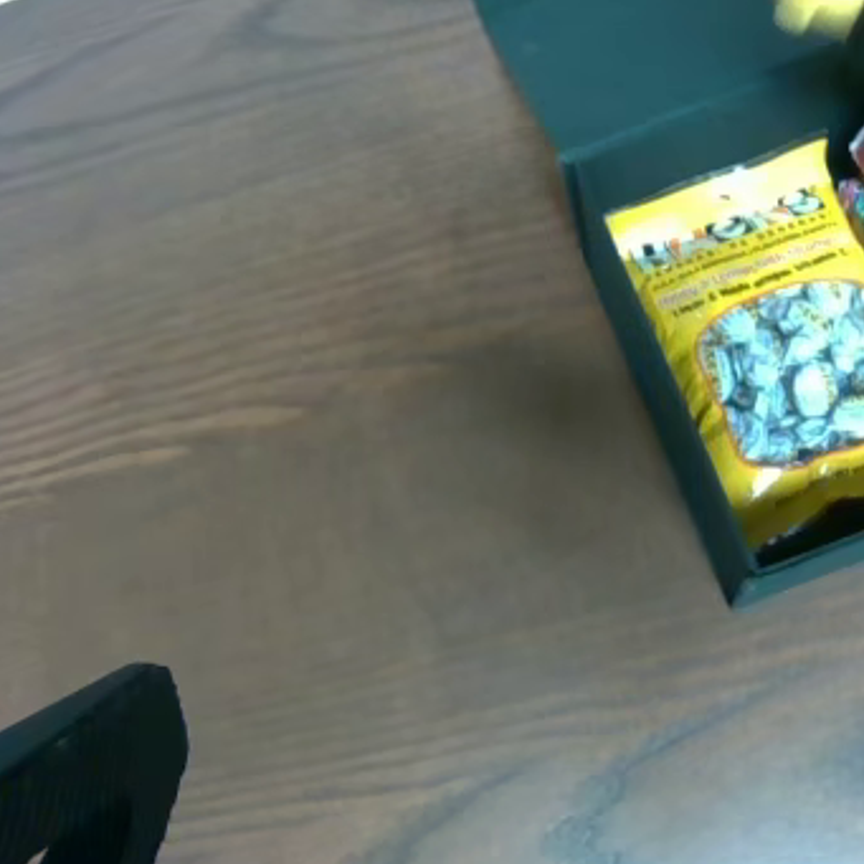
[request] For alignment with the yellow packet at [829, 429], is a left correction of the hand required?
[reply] No
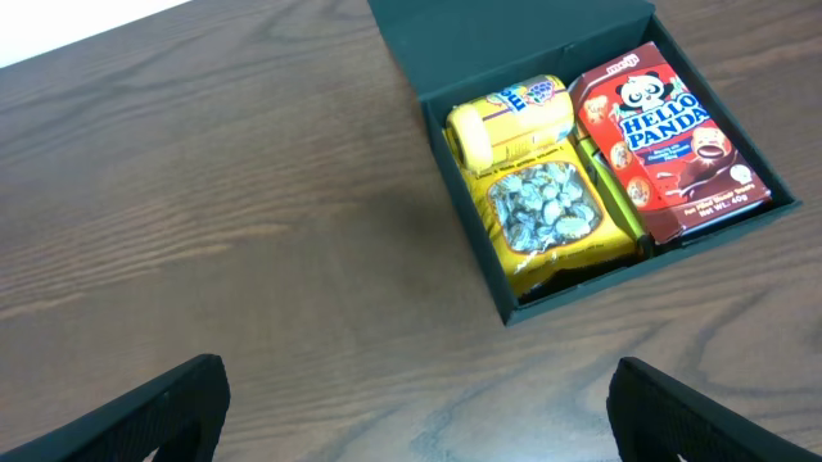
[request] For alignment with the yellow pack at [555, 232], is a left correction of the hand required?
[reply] No
